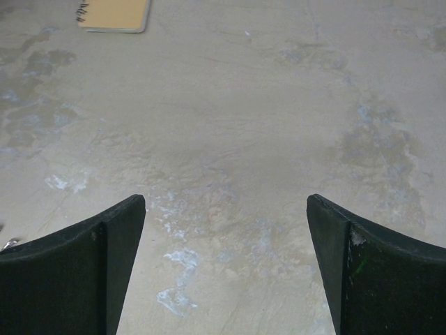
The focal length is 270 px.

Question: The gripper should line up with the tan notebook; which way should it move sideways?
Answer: left

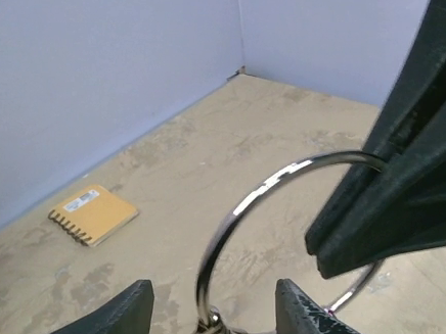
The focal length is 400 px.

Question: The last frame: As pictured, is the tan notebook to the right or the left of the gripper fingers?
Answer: left

